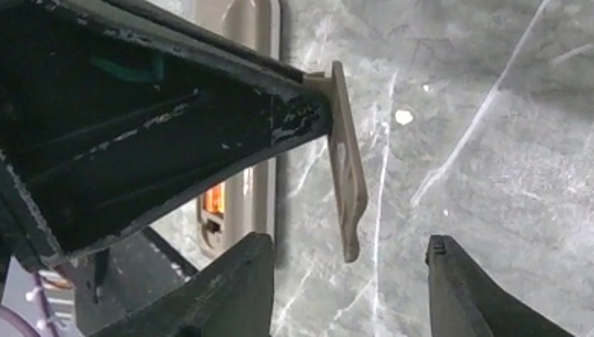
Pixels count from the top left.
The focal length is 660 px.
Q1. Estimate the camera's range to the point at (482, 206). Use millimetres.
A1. 217 mm

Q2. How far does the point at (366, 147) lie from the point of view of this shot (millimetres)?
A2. 257 mm

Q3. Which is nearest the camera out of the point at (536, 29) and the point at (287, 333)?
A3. the point at (536, 29)

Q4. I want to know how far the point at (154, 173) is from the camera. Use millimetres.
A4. 177 mm

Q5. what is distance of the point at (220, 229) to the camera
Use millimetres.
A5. 317 mm

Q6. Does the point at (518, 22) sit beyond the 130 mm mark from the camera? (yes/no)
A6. yes

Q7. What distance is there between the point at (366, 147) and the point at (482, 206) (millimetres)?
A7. 57 mm

